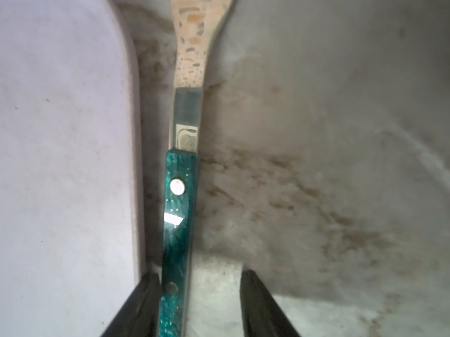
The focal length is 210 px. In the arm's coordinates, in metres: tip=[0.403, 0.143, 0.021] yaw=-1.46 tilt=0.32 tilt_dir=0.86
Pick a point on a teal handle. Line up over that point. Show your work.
Teal handle: at (179, 223)
Where the gripper would land: (205, 274)
Error right in the image ≈ -0.010 m
Error up in the image ≈ 0.027 m
Image right, in the arm's axes = (cos(yaw), sin(yaw)) = (cos(-1.46), sin(-1.46)) = (0.111, -0.994)
Image up, in the arm's axes = (-sin(yaw), cos(yaw)) = (0.994, 0.111)
Move = error right * image right + error up * image up = -0.010 * (0.111, -0.994) + 0.027 * (0.994, 0.111) = (0.026, 0.013) m
Goal = tip + move = (0.403, 0.143) + (0.026, 0.013) = (0.429, 0.156) m
Length of the move = sqrt(0.026^2 + 0.013^2) = 0.029 m
Lined up before moving (within 0.02 m)? 0.029 >= 0.02, so no
